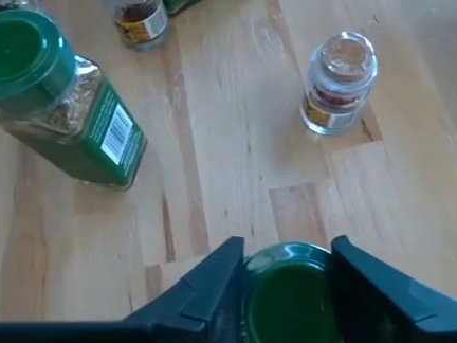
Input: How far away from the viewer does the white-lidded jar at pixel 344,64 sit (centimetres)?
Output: 18.9
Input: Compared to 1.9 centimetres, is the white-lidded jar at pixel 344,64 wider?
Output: yep
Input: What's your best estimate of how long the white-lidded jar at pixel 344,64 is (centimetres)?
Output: 6.5
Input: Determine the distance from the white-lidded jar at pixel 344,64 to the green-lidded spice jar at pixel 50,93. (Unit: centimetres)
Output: 14.7
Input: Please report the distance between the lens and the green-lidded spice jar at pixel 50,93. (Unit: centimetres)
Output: 14.4
